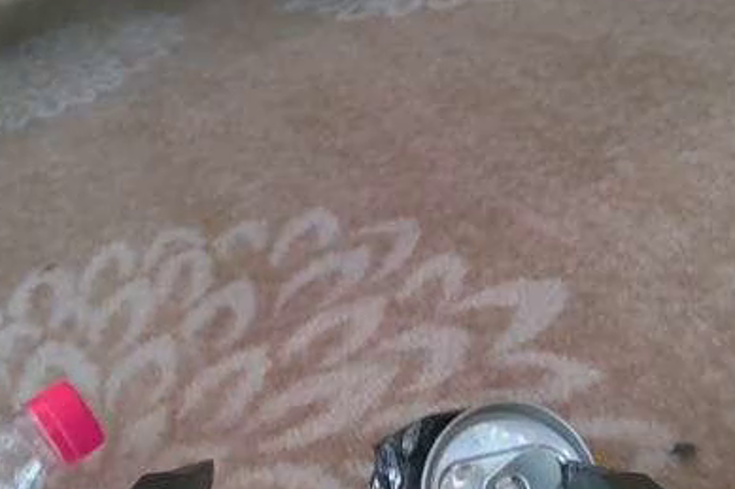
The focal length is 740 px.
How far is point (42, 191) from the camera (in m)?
0.552
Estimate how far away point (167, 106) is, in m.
0.634
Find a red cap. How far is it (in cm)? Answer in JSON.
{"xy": [65, 421], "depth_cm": 28.4}
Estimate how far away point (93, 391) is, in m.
0.357
